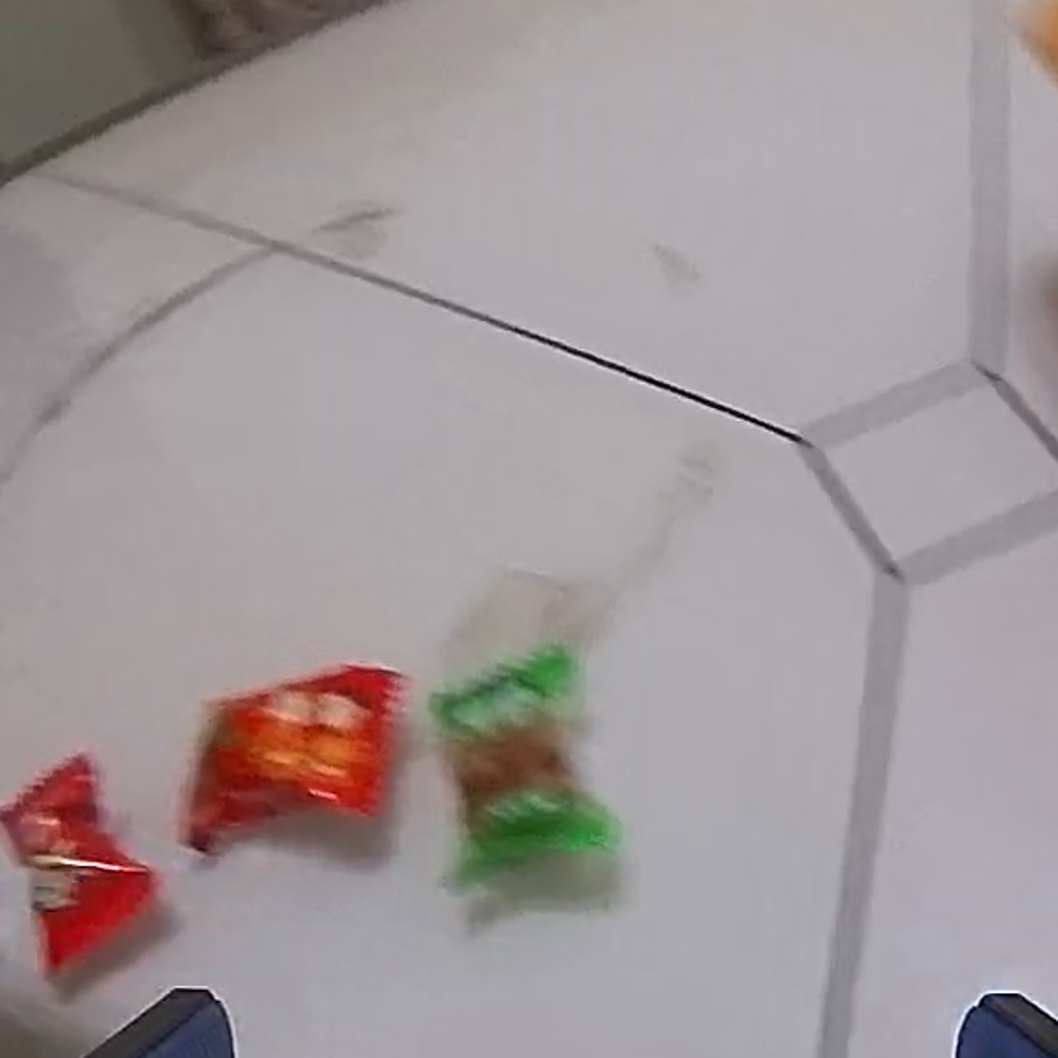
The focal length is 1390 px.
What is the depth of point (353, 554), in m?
0.308
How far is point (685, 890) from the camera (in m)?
0.234
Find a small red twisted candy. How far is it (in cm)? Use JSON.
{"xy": [71, 857], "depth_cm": 25.3}
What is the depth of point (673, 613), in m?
0.272
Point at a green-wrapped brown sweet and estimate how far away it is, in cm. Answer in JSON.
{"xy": [521, 783], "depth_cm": 23.7}
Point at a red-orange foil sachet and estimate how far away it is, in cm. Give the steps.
Position in the image: (296, 752)
Edge pixels: (277, 683), (303, 815)
Size in pixels = √((303 - 277)² + (815 - 683)²) = 135 px
Real size ≈ 2.5 cm
Distance from the camera = focal length · real size / size in pixels = 1390 · 2.5 / 135 = 25.7 cm
